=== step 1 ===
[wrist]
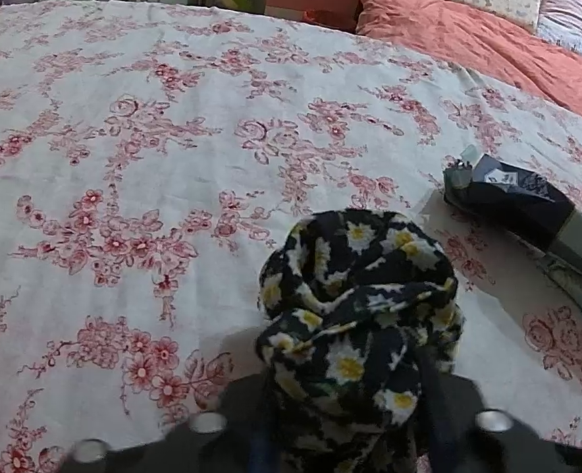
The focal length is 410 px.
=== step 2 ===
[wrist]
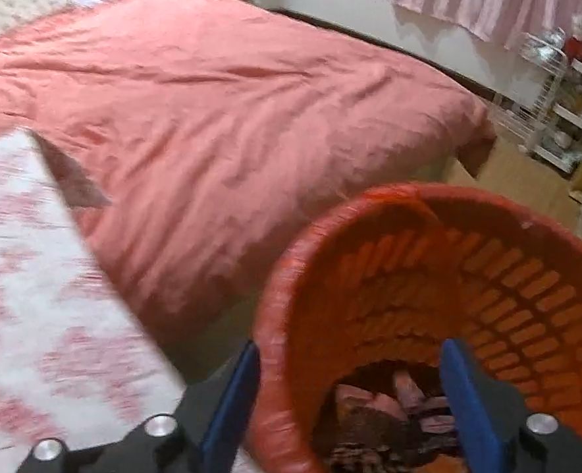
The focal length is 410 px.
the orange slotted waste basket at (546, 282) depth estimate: 27.4 centimeters
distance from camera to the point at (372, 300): 32.2 centimeters
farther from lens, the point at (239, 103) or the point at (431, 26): The point at (431, 26)
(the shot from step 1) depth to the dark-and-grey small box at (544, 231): 15.4 centimeters
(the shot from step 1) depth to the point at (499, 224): 17.5 centimeters
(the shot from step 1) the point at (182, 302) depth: 13.8 centimeters
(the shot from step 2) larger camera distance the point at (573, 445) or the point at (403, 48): The point at (403, 48)
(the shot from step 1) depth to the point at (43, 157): 17.6 centimeters
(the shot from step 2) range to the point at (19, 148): 28.3 centimeters
